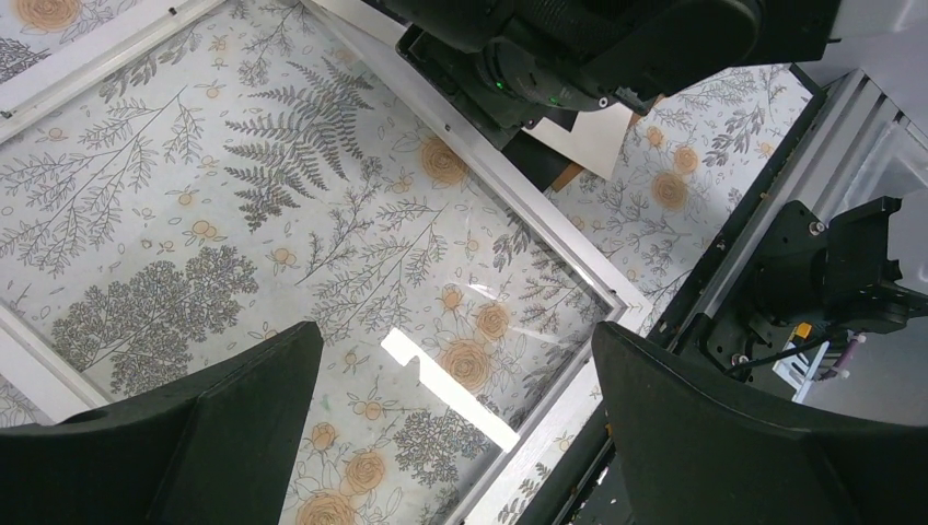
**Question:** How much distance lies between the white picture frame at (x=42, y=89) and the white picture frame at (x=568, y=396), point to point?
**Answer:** 0.425 m.

